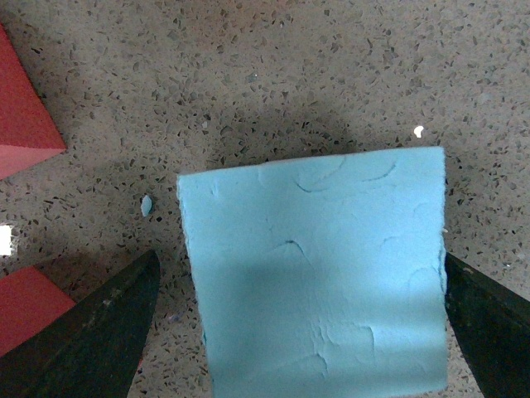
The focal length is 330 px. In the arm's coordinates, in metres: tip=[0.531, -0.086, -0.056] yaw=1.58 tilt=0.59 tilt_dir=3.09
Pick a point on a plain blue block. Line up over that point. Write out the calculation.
Plain blue block: pixel (317, 253)
Going straight down, the gripper lands at: (297, 263)
Offset right in the image ≈ -0.001 m
Offset up in the image ≈ 0.006 m
Image right, in the arm's axes = (cos(yaw), sin(yaw)) = (cos(1.58), sin(1.58)) = (-0.009, 1.000)
Image up, in the arm's axes = (-sin(yaw), cos(yaw)) = (-1.000, -0.009)
Move = offset right * image right + offset up * image up = -0.001 * (-0.009, 1.000) + 0.006 * (-1.000, -0.009) = (-0.006, -0.001) m
New position = tip + move = (0.531, -0.086) + (-0.006, -0.001) = (0.525, -0.087) m
Length of the move = sqrt((-0.006)^2 + (-0.001)^2) = 0.006 m
Lined up to begin with (within 0.02 m)? 0.006 < 0.02, so yes
